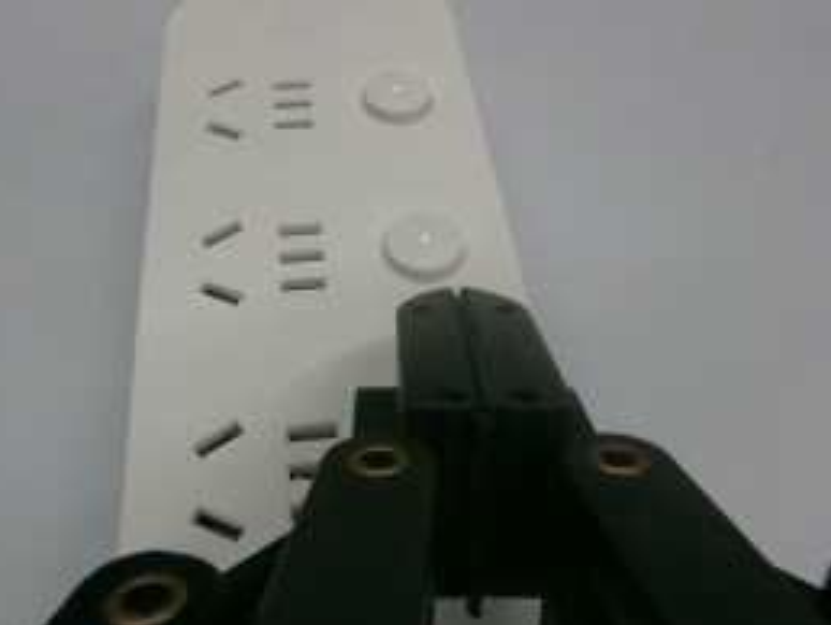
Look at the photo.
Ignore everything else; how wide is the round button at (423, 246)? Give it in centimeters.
~1.4 cm.

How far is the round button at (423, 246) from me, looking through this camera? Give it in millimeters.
~125 mm.

